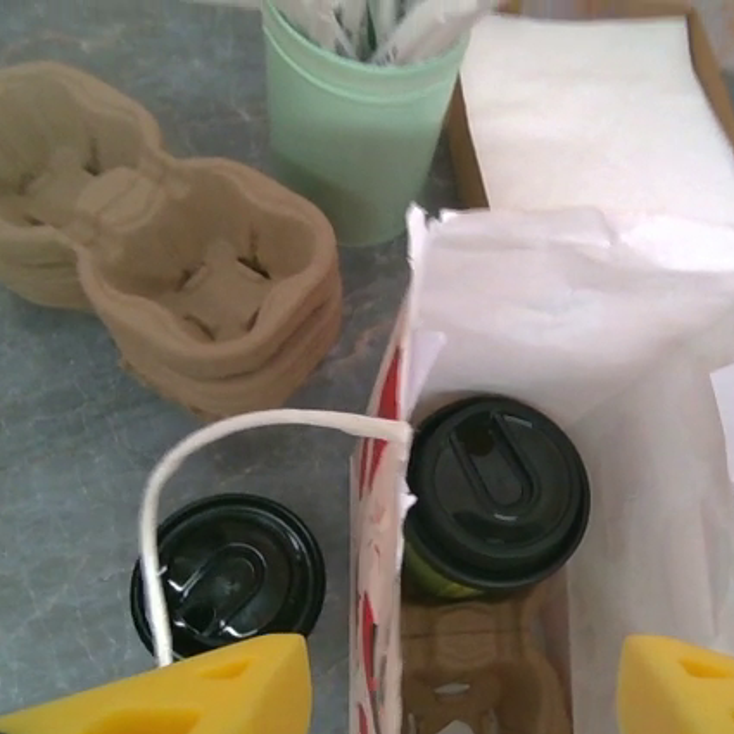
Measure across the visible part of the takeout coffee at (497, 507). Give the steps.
Actual size ≈ 8.6 cm
Edges: (497, 396), (497, 594)
Size in the image = 594 - 396 = 198 px
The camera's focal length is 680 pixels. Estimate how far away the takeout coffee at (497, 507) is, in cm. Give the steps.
Distance = focal length * actual size / size in the image = 680 * 8.6 / 198 = 29.5 cm
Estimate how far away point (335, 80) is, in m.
0.328
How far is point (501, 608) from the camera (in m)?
0.386
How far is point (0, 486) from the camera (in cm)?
37.0
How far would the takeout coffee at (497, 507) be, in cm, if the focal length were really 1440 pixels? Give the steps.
Distance = focal length * actual size / size in the image = 1440 * 8.6 / 198 = 62.5 cm
